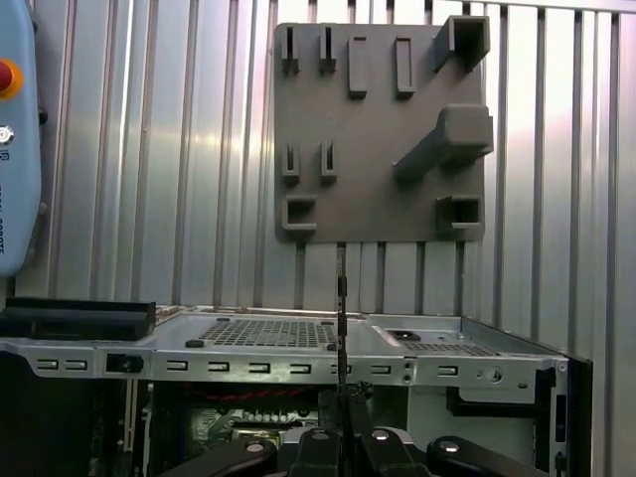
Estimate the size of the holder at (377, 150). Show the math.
True size ≈ 21.6 cm
Opposite edges: (382, 25), (385, 241)
Size in the image = √((385 - 382)² + (241 - 25)²) = 216 px
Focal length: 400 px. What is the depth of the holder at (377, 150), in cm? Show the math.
Distance from the camera = focal length · true size / size in the image = 400 · 21.6 / 216 = 40.0 cm
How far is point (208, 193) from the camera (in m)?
0.39
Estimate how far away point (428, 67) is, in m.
0.39
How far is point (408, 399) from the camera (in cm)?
23.0
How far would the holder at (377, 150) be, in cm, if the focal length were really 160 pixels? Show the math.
Distance from the camera = focal length · true size / size in the image = 160 · 21.6 / 216 = 16.0 cm
